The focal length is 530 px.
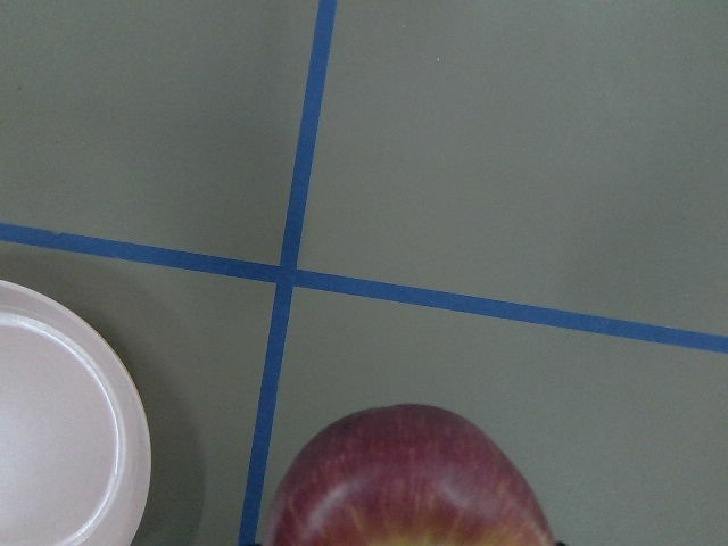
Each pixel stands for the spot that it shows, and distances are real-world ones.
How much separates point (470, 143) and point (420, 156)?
0.099ft

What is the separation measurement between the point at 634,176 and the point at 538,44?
0.313ft

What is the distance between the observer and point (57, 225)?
30.5cm

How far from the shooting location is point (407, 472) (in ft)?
0.48

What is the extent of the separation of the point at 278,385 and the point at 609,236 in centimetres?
21.5

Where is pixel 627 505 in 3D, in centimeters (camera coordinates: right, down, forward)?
(16.2, 14.2, 32.4)

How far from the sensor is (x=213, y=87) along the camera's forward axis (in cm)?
30.1

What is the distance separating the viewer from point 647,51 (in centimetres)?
30.6

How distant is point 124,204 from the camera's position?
305mm

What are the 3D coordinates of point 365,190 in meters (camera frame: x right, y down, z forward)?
(0.001, -0.049, 0.308)

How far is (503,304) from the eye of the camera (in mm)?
315

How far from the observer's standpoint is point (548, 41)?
30.5 cm

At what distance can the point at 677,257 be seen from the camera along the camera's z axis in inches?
12.39

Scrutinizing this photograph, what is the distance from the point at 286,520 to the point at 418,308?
7.22 inches

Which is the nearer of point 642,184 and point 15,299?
point 15,299

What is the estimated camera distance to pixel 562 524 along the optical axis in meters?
0.32

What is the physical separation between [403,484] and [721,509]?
0.29 meters

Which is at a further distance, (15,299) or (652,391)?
(652,391)

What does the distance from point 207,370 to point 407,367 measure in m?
0.12

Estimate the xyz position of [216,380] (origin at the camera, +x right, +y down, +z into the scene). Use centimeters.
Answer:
(-8.7, 6.2, 31.3)
